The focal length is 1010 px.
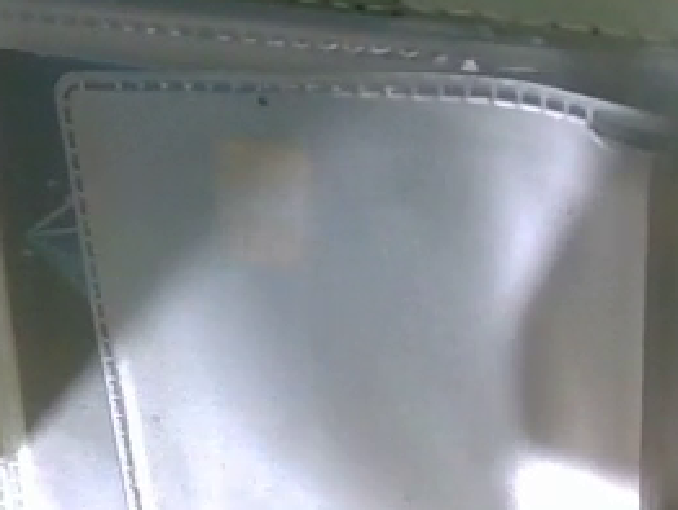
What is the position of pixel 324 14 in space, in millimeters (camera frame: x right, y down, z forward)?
(-1, -20, 82)

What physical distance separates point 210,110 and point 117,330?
2.8cm

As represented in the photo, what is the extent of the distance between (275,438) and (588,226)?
0.129 feet

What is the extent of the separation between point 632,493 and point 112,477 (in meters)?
0.058

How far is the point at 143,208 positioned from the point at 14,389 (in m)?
0.033

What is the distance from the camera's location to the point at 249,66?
3.36 inches

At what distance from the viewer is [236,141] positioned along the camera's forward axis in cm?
8.8

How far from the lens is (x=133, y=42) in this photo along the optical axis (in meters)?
0.090

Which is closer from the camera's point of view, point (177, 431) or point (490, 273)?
point (490, 273)

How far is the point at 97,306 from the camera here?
10.4 centimetres

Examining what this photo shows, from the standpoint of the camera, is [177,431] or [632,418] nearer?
[632,418]

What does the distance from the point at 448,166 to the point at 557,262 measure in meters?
0.011

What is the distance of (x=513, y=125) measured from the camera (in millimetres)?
77

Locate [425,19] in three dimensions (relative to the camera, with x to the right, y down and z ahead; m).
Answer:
(0.007, -0.018, 0.079)

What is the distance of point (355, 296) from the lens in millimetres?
89

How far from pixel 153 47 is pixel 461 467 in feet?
0.152

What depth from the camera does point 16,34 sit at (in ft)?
0.314

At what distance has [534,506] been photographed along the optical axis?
0.292 ft

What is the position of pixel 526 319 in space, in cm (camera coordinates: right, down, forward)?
(1.5, 0.5, 8.2)

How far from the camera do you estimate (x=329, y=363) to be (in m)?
0.093
